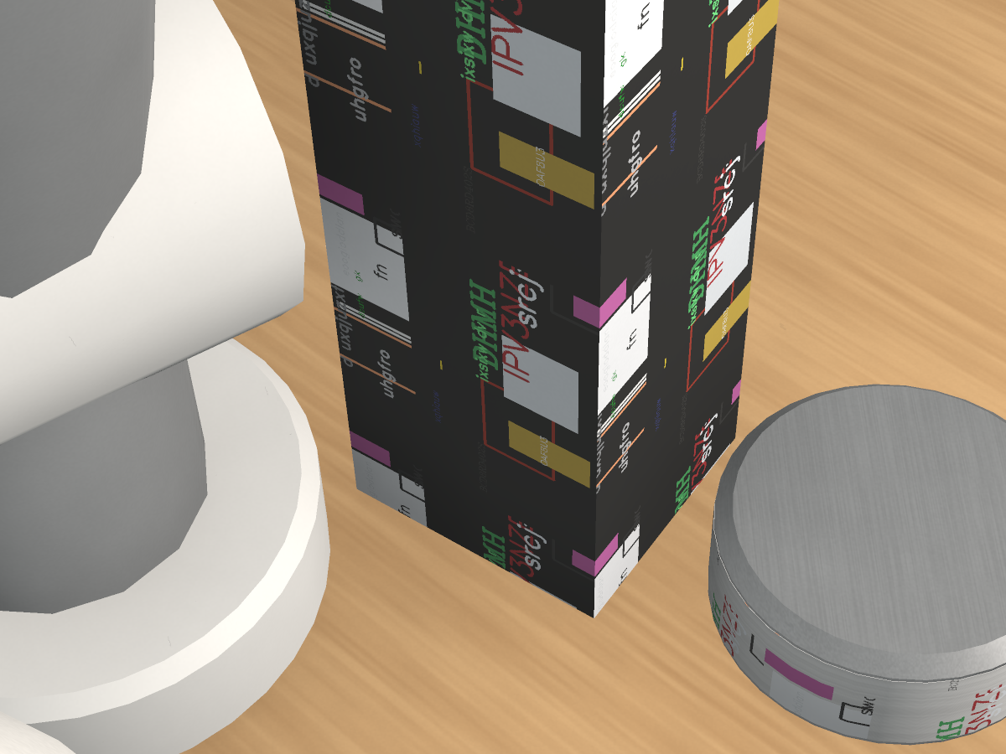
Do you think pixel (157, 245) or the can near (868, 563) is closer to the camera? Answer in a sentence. Pixel (157, 245) is closer.
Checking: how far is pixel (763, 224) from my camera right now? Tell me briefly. Estimated at 57.3 cm.
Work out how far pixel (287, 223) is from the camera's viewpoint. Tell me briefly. Maybe 38.9 cm.
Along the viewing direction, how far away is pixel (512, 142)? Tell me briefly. 38.4 cm, roughly.
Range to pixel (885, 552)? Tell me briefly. Maybe 45.3 cm.
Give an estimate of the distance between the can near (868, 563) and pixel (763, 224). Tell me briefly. Straight line: 14.8 cm.
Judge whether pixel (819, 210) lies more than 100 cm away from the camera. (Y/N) N
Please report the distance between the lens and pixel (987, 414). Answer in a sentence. I'd say 47.9 cm.
